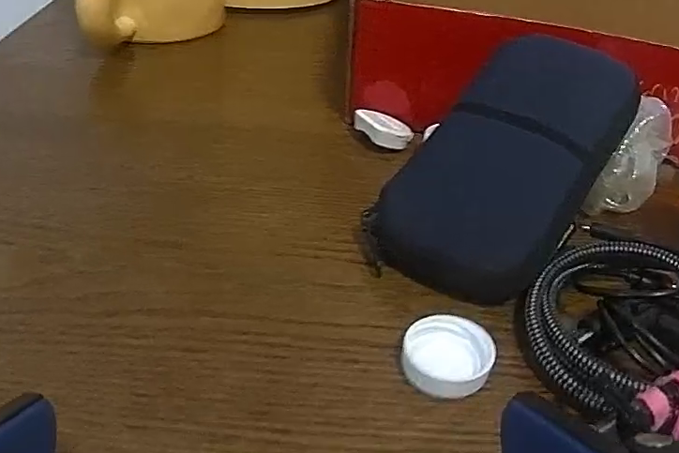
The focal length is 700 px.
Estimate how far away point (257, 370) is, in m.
0.22
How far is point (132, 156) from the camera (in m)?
0.34
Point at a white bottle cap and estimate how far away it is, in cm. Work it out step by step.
Position in the image: (448, 355)
Endpoints: (402, 342), (489, 371)
Size in pixels = √((489 - 402)² + (371 - 342)²) = 92 px
Physical size ≈ 3.0 cm
Distance = focal length × physical size / size in pixels = 700 × 3.0 / 92 = 22.8 cm
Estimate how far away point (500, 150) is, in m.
0.27
